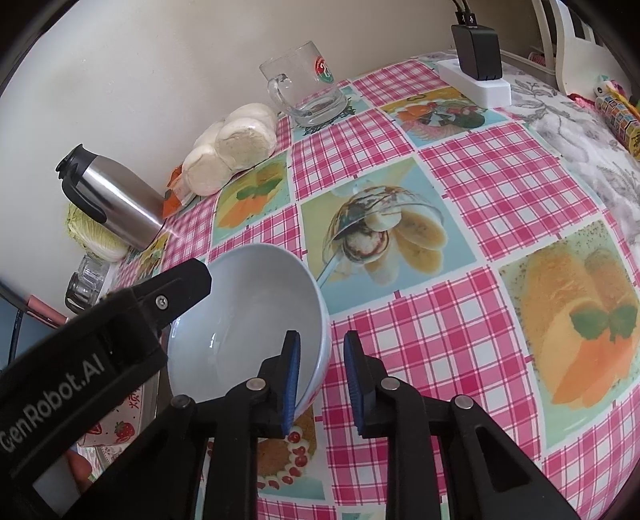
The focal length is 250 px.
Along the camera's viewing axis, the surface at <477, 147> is 6.4 inches out.
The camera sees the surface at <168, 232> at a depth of 14.6 inches.
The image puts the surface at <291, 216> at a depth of 8.9 inches.
